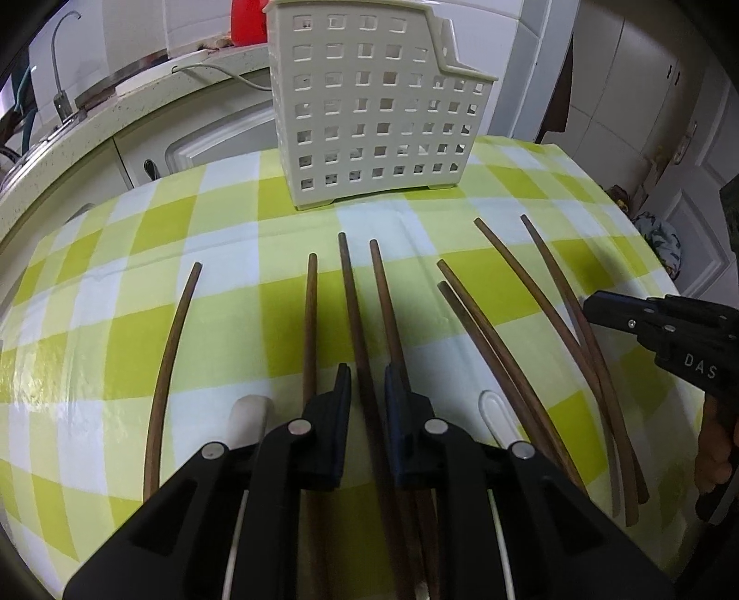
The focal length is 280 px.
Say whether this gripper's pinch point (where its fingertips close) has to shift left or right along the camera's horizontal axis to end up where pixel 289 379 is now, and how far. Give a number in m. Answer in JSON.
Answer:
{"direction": "left", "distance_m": 0.037}

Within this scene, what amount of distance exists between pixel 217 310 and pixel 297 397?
68 millimetres

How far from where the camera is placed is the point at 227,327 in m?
0.140

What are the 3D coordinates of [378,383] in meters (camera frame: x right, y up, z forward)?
(0.005, -0.038, 0.131)

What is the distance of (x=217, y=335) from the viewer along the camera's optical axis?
0.137m

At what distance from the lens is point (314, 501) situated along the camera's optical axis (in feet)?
0.325

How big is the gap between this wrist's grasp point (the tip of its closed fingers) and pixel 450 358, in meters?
0.044

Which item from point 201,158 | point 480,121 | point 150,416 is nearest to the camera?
point 150,416

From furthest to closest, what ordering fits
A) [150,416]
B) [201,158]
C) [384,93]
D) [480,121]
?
[201,158]
[480,121]
[384,93]
[150,416]

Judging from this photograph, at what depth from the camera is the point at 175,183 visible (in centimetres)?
21.2

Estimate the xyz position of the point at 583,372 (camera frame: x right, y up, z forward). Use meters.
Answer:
(0.136, -0.043, 0.139)

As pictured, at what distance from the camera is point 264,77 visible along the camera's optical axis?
1.057 feet

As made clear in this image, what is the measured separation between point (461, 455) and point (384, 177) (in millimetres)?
185

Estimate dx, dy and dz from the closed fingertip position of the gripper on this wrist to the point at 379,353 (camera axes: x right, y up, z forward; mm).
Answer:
(6, 10, 9)

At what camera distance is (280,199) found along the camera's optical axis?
199 mm

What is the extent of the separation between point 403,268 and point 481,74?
146mm

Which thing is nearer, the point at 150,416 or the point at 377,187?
the point at 150,416

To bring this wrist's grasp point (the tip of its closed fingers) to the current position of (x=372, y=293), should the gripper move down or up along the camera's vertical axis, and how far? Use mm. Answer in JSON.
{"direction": "up", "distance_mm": 40}

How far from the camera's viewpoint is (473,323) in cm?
15.2

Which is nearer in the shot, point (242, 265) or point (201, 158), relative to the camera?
point (242, 265)

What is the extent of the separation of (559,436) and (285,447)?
0.140 m

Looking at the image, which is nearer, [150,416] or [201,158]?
[150,416]

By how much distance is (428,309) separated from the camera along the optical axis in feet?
0.510

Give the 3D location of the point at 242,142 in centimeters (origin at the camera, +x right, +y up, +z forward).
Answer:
(-21.3, 27.5, 39.4)

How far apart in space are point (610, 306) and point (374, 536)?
179 mm

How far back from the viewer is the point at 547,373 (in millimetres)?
138
